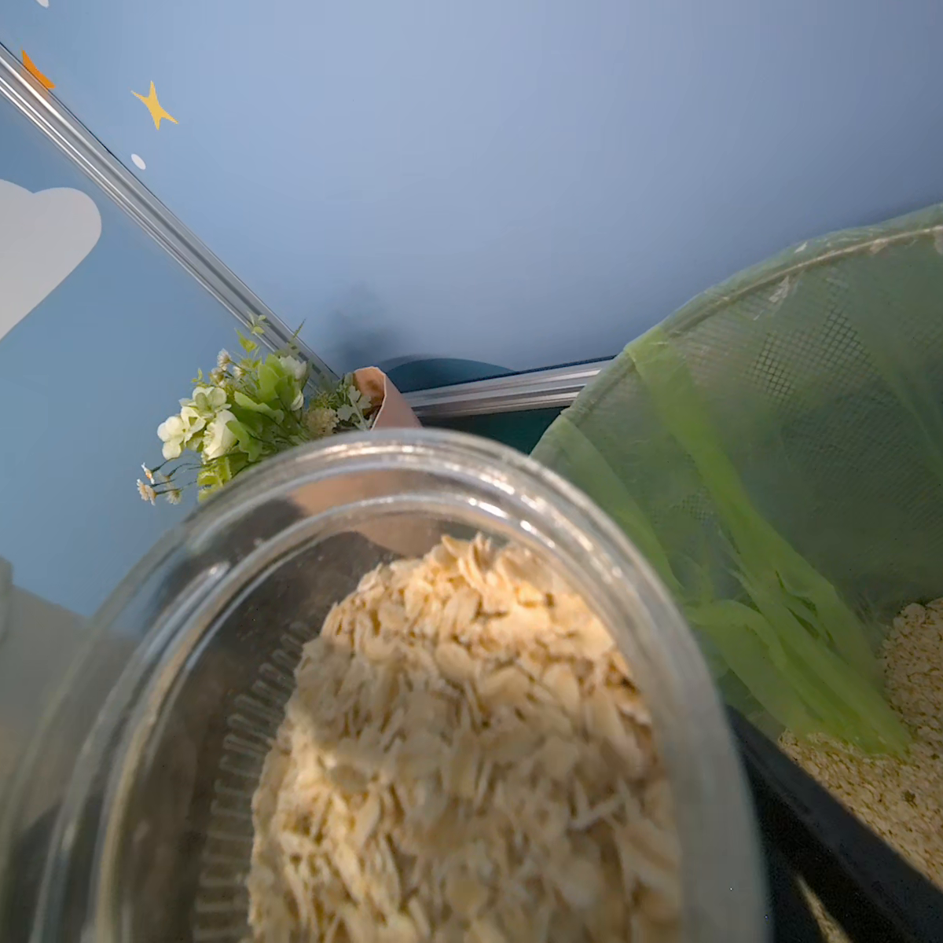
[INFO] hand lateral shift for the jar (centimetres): 4.6 to the left
